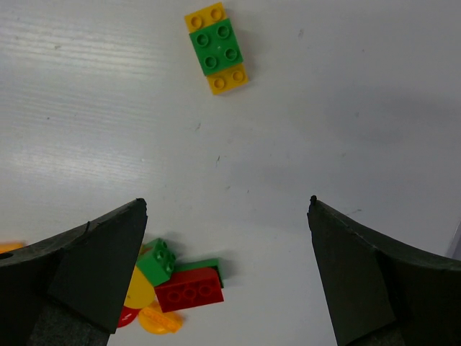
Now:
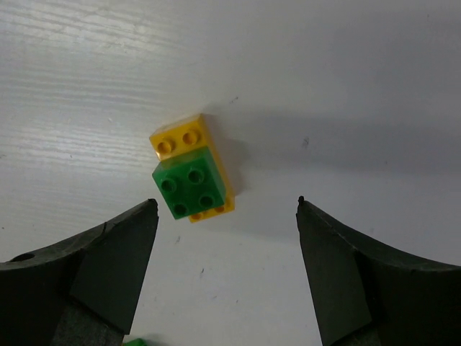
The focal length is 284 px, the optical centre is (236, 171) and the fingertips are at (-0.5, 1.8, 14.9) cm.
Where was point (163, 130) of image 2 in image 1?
[194, 11]
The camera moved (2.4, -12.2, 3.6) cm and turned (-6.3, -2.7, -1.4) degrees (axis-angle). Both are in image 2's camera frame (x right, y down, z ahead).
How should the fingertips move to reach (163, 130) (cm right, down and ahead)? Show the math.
Same point in image 1: (194, 11)
Lens distortion: small
Corrected for the turn = (194, 11) rotated by (6.3, 2.7, 1.4) degrees = (210, -33)
Shift in y = -33 - 130 = -163 px
Pixels from centre = -33 - 171 = -204 px
Depth = (focal length * move down - pixels from centre * move ahead) / shift = (284 * (-12.2) - (-204) * 3.6) / (-163) = (-3464.8 - (-734.4)) / (-163) = -2730.4 / (-163) = 16.8 cm
Right of the camera = (x - centre x) * depth / focal length = (163 - 236) * 16.8 / 284 = -4.3 cm
Down from the camera = (y - centre y) * depth / focal length = (130 - 171) * 16.8 / 284 = -2.4 cm
From the fingertips = (right, down, depth) - fingertips = (-4.3, -2.4, 16.8) - (-0.5, 1.8, 14.9) = (-3.8, -4.2, 1.9) cm
Between the fingers? no
